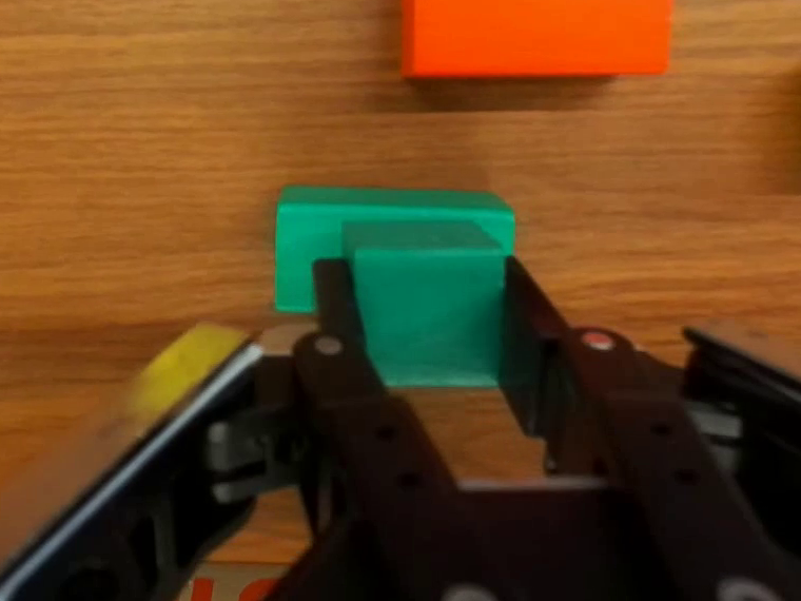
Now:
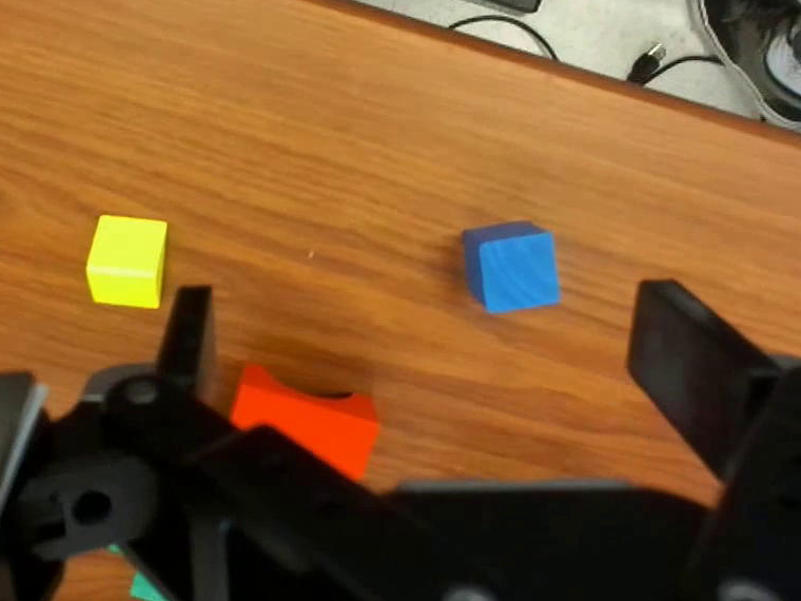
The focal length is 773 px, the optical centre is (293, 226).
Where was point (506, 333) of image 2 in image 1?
out of view
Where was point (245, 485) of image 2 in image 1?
on the gripper
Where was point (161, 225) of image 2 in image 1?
out of view
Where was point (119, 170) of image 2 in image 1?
out of view
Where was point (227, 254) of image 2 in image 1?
out of view
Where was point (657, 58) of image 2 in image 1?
out of view
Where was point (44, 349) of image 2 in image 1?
[86, 54]
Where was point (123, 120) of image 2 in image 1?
out of view
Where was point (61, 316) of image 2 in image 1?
out of view
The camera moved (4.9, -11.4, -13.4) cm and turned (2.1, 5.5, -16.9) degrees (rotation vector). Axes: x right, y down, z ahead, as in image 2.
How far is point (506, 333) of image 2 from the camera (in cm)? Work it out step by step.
In image 1: out of view, so can't triangulate
Estimated depth ≈ 34.4 cm
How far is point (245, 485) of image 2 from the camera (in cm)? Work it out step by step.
In image 1: it moves with the camera, so can't triangulate
Estimated depth ≈ 8.7 cm
